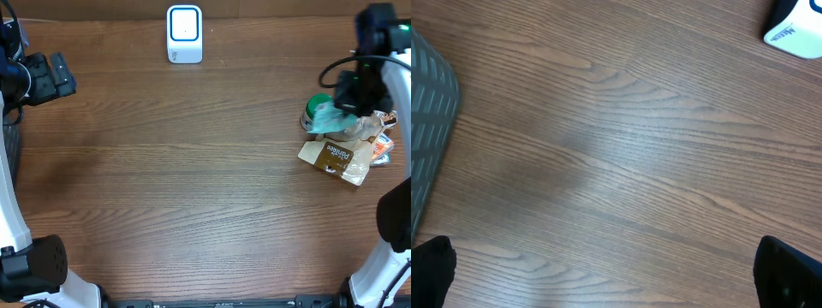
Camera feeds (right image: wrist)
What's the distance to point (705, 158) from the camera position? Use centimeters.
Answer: Roughly 41.5 cm.
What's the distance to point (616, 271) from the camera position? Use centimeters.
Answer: Roughly 40.4 cm.
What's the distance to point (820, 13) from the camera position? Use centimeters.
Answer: Roughly 35.8 cm.
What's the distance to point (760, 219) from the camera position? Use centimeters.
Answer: Roughly 43.5 cm.
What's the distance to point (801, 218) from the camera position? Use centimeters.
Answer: Roughly 44.5 cm.
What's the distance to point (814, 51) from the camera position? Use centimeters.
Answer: Roughly 40.3 cm.
